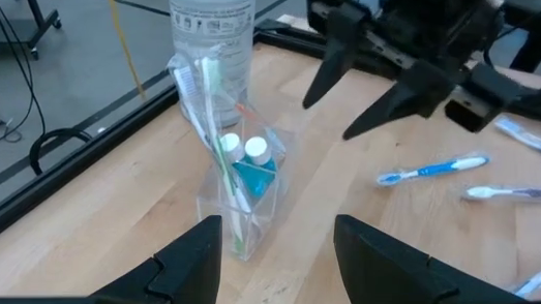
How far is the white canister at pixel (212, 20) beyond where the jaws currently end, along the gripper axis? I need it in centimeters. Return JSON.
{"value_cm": 32.1}
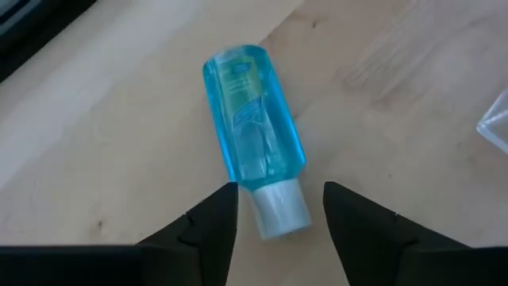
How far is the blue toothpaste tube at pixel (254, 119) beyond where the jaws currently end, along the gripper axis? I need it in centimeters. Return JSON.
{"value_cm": 1.1}
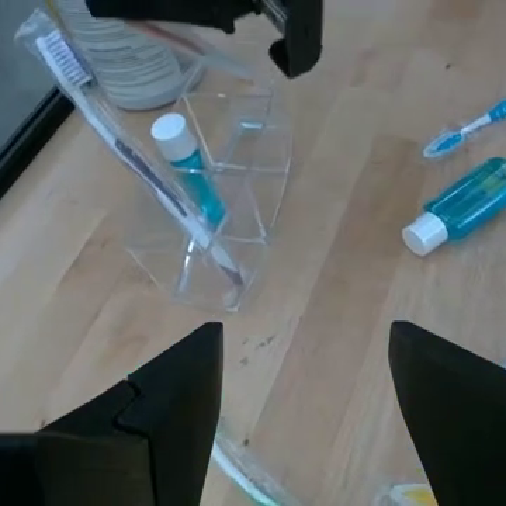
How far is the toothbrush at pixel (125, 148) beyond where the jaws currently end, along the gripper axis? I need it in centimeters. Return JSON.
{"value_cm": 17.8}
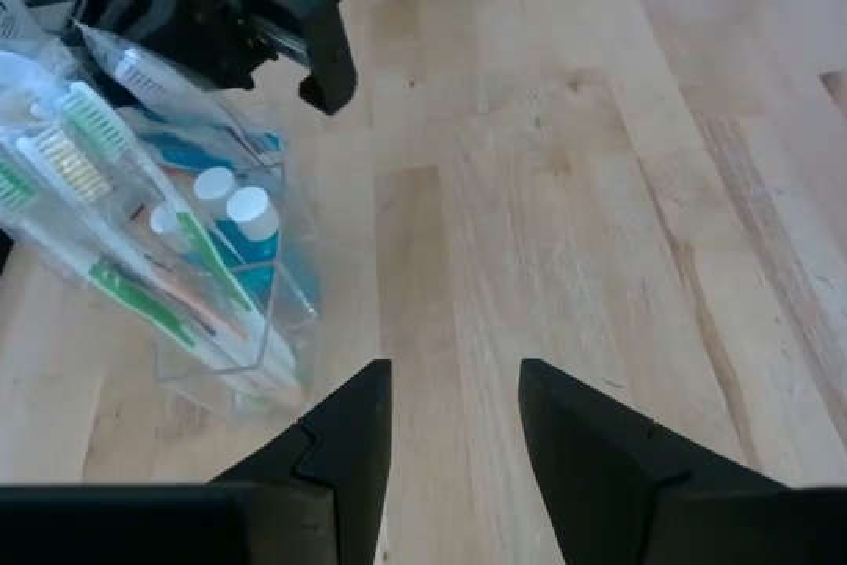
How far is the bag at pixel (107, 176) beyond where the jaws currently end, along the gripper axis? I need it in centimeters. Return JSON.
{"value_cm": 11.7}
